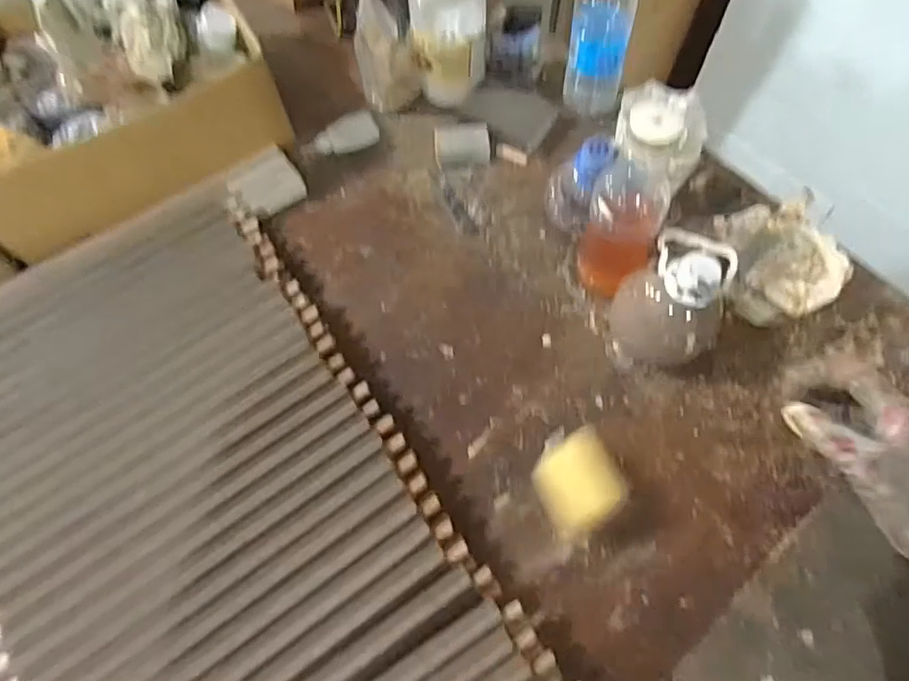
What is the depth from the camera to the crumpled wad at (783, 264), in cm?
54.1
